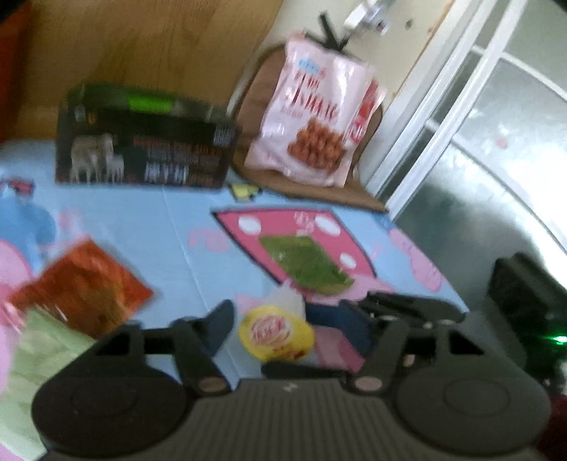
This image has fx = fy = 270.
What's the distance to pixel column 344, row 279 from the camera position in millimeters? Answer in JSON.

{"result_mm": 259}

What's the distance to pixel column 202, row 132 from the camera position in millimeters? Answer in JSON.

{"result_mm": 243}

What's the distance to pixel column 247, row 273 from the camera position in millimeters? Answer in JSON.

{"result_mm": 222}

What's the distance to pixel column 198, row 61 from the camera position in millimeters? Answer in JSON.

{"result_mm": 297}

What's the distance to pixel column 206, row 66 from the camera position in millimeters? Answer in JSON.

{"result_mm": 308}

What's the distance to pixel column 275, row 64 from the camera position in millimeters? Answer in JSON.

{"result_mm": 357}

